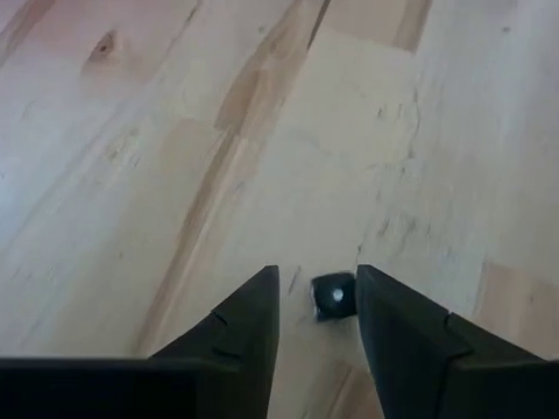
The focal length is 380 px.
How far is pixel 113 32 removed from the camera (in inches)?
6.62

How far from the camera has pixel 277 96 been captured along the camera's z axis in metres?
0.155

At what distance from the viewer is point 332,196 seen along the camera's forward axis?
0.139 metres

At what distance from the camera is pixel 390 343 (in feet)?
0.265

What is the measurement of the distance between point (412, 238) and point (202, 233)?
0.075m

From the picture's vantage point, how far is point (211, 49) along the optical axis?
0.164m

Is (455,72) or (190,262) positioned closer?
(190,262)

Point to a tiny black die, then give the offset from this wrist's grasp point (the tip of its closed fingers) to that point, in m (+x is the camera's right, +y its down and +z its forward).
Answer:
(332, 296), offset (0.004, 0.006, 0.005)

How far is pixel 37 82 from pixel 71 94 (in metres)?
0.017

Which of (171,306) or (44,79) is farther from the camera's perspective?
(44,79)

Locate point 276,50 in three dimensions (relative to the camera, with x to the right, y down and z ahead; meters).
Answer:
(-0.001, -0.068, 0.163)

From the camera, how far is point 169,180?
0.467ft

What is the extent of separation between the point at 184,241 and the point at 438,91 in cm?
11.8

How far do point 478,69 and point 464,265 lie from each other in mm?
86

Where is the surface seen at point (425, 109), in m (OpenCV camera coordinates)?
(0.059, -0.040, 0.151)

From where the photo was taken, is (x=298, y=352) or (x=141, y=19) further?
(x=141, y=19)

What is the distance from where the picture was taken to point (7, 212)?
139mm

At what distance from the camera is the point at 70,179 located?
0.143 m
